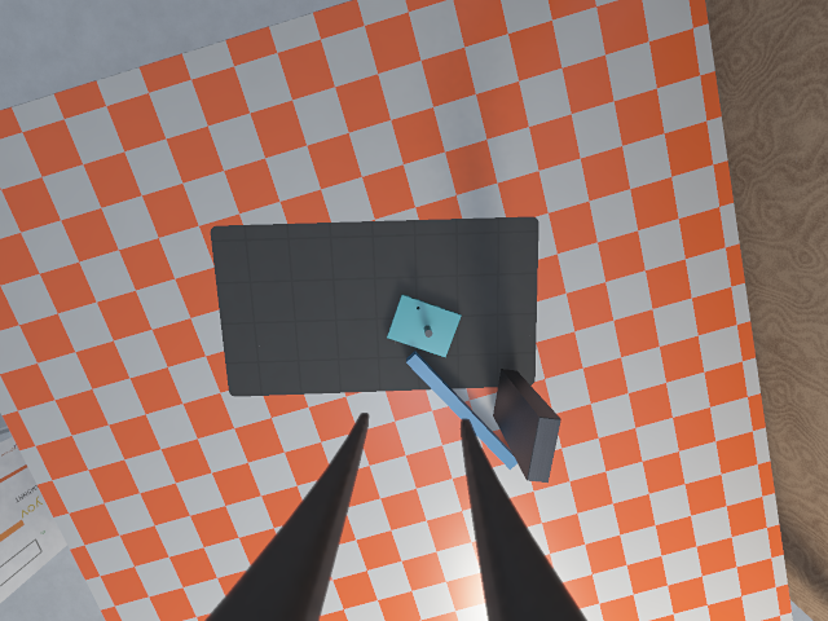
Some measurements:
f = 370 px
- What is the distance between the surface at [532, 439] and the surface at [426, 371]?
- 6.0 inches
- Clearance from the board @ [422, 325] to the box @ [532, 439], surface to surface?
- 2.9 inches
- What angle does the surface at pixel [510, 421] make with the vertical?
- 0 deg
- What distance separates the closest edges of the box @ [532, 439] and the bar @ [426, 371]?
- 0.6 inches
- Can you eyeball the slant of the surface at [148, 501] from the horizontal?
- 0 deg
